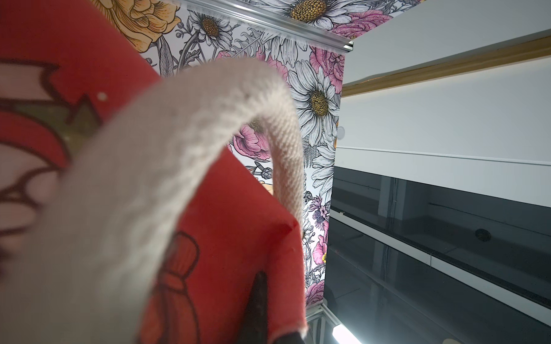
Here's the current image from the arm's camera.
Q1. Quick one: depth of the point at (464, 184)? Tell me briefly.
A1. Estimated at 140 centimeters.

Q2. How much distance separates the camera from the point at (459, 82)? Tell me briefly.
A2. Looks like 138 centimeters.

Q3. Which sits in front relative to the camera, the point at (393, 117) or the point at (475, 141)? Tell me briefly.
A3. Should be the point at (475, 141).

Q4. Is the point at (396, 117) located more distant from the camera compared to the point at (267, 266)? Reply YES or NO.
A4. YES.

Q5. Give me the direct distance from the point at (396, 117) to the point at (267, 266). Tell me briefly.
A5. Looks like 204 centimeters.

Q6. The point at (464, 184) is how far from the point at (393, 117)? Tell me briefly.
A6. Estimated: 70 centimeters.

Q7. What is the distance between the camera and the point at (98, 2)? Tell me briefly.
A7. Approximately 45 centimeters.

